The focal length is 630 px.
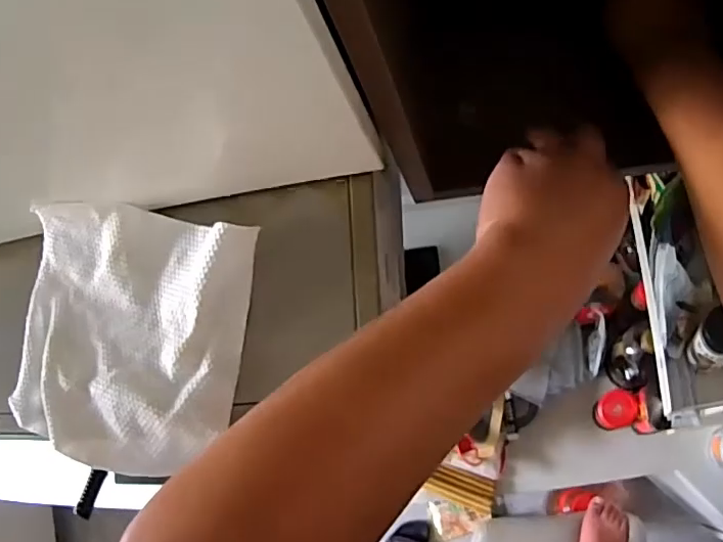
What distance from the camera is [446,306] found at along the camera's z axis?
1.011ft

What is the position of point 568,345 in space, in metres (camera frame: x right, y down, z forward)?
(0.349, 0.128, 1.023)

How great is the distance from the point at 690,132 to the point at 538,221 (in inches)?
4.64

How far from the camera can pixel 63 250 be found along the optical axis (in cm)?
42.9

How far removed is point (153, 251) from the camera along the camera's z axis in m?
0.424

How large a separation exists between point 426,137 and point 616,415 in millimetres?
663

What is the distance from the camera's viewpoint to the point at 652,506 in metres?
1.464

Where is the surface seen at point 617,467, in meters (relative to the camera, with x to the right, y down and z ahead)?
(0.474, 0.376, 1.077)

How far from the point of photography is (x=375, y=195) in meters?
0.406

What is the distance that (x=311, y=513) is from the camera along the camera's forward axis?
25.3cm

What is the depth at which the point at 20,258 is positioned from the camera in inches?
18.73

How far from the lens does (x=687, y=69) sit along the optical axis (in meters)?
0.372

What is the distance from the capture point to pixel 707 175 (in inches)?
12.77

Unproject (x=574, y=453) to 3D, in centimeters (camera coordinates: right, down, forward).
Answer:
(37.2, 32.9, 104.1)
